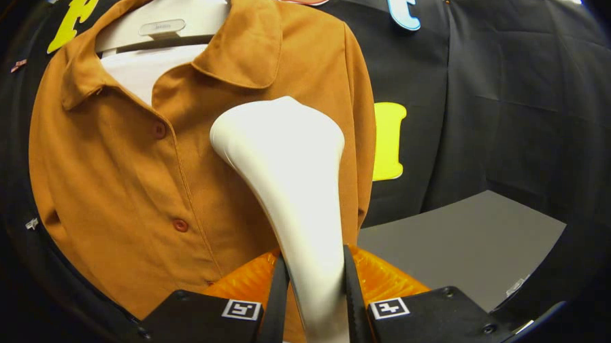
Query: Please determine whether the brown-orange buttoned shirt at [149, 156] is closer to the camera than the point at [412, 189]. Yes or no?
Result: Yes.
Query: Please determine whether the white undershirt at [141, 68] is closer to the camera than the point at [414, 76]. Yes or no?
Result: Yes.
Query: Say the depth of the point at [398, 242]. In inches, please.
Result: The camera is 13.9 in from the point at [398, 242].
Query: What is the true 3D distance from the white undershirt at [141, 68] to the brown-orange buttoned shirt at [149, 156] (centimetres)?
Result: ~9.2 cm
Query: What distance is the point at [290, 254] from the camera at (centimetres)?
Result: It's 11.8 cm away.
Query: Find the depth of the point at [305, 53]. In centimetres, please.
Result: Somewhere near 18.4 cm.
